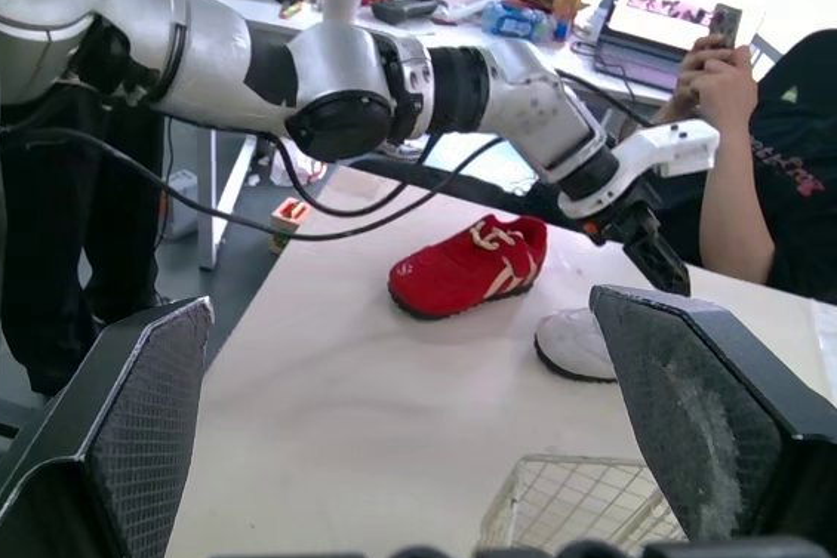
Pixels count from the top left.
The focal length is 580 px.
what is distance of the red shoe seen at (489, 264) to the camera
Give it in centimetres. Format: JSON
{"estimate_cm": 51.6}

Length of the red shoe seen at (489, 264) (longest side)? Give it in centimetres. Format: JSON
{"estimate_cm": 15.6}

